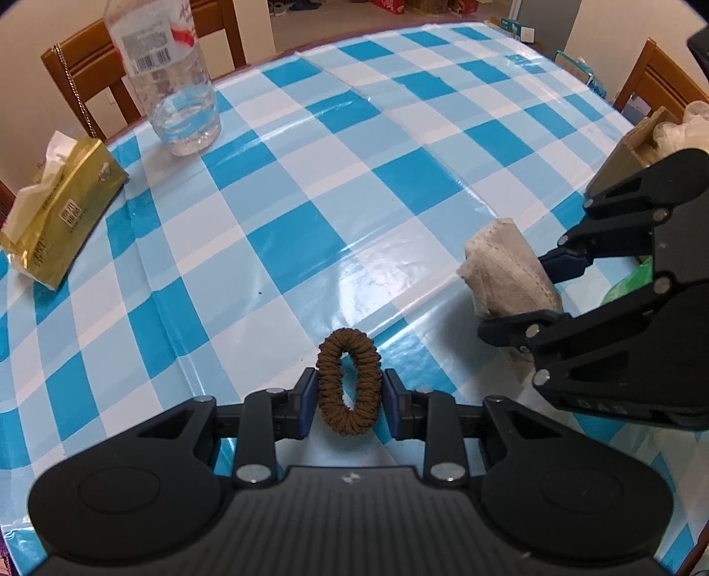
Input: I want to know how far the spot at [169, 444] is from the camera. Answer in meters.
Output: 0.064 m
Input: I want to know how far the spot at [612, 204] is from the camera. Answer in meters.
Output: 0.121 m
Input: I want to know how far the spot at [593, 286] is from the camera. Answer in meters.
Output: 0.214 m
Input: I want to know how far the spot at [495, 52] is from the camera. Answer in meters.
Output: 0.365 m
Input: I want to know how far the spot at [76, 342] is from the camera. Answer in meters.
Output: 0.195 m
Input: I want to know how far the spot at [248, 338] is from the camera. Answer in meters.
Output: 0.200 m
